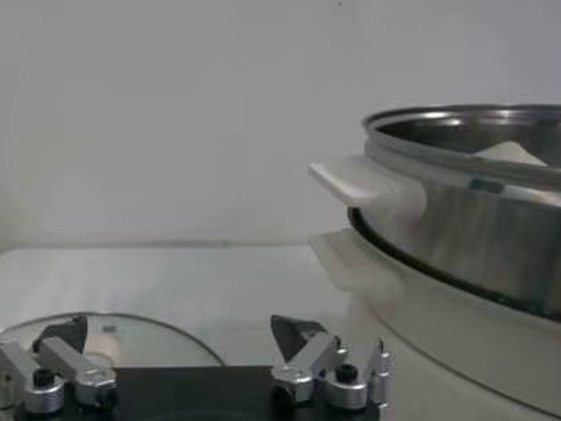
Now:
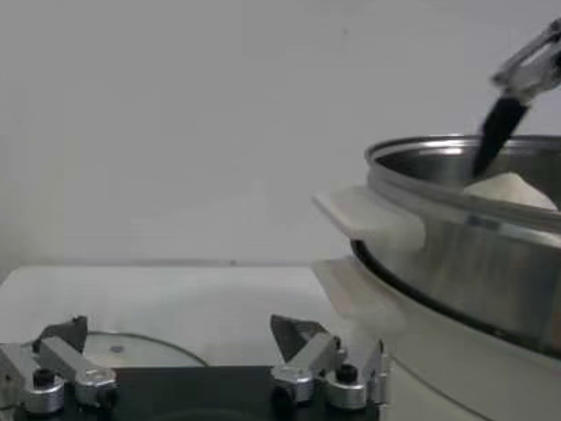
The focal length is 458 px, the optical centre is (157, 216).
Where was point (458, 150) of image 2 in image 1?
[458, 121]
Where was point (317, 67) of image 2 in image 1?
[311, 40]
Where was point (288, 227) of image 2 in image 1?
[282, 205]
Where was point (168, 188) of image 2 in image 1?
[161, 167]
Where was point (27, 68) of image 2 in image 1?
[13, 44]
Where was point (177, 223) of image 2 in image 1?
[169, 202]
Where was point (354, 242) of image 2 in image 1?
[352, 211]
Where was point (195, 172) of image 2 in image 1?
[187, 151]
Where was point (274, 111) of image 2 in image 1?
[267, 87]
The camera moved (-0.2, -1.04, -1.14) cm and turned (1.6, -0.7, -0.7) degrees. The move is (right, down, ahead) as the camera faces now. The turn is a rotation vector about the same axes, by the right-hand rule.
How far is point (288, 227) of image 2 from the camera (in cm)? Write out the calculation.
Same point in image 1: (282, 205)
Lens distortion: small
With the camera's turn undone = (282, 205) rotated by (-1.6, 0.7, 0.7) degrees = (288, 219)
Shift in y = 219 - 227 = -8 px, too small to triangulate
Estimated depth ≈ 65.7 cm
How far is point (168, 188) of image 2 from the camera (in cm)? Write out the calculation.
Same point in image 1: (161, 167)
Lens distortion: small
With the camera's turn undone = (161, 167) rotated by (-1.6, 0.7, 0.7) degrees = (167, 180)
Shift in y = 180 - 188 = -8 px, too small to triangulate
Estimated depth ≈ 64.5 cm
